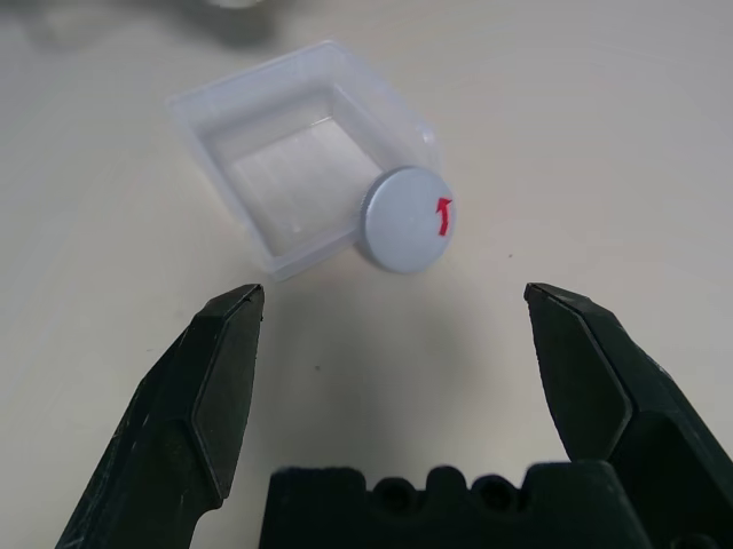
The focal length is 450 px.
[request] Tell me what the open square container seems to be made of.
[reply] It seems to be made of translucent plastic.
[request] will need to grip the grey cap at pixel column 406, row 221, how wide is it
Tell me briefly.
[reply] I'd say 45mm.
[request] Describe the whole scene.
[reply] A clear, empty square container sits on a pale surface, with a round grey cap marked by a red arrow at its corner. Two dark gripper fingers reach in from the bottom left and right of the view. Part of another pale object is blurry at the top edge.
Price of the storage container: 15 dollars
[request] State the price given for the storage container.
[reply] The storage container is priced at 15 dollars.
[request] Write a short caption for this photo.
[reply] Gripper above a container and cap
